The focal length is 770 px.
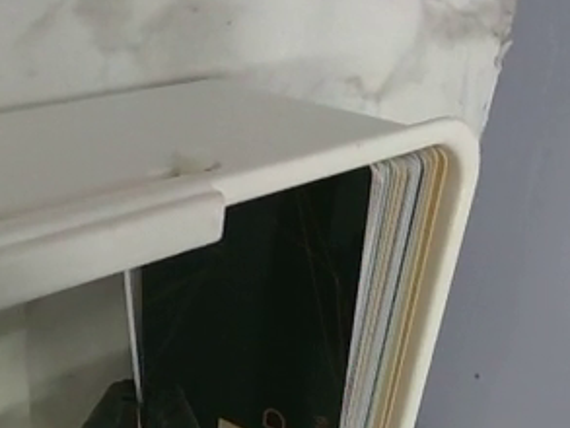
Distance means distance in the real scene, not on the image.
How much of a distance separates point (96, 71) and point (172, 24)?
0.069ft

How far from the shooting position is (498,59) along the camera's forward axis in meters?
0.268

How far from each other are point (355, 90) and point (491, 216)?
11.8cm

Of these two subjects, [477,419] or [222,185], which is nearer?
[222,185]

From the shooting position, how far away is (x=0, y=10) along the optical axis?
137 mm

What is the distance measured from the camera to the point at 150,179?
4.26 inches

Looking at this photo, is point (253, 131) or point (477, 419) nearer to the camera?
point (253, 131)

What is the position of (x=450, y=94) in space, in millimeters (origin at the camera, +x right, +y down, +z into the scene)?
(51, -37, 256)

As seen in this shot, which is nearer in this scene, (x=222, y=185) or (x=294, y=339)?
(x=222, y=185)

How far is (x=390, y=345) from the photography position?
0.156 meters

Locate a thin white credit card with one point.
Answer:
(135, 318)

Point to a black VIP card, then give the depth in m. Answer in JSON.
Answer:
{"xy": [273, 337], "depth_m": 0.149}

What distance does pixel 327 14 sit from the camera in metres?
0.201

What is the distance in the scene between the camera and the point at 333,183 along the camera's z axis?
137mm

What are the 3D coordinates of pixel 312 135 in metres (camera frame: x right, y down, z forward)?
(0.004, -0.013, 0.134)

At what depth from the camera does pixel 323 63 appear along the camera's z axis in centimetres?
20.6

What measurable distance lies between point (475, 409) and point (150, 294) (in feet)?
0.767

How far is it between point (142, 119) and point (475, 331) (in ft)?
0.767

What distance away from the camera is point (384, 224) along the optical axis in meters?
0.140
